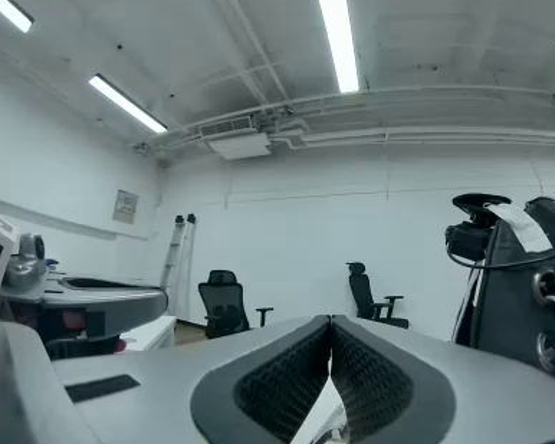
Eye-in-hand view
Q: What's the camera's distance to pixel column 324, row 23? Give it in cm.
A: It's 118.7 centimeters away.
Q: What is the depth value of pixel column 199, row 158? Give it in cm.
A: Maybe 404.7 centimeters.
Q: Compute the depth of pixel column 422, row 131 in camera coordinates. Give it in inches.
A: Somewhere near 81.2 inches.
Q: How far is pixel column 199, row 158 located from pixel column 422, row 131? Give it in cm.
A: It comes to 376.3 centimeters.
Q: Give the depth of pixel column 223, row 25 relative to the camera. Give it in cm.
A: The depth is 184.8 centimeters.
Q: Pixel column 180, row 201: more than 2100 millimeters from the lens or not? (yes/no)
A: Yes
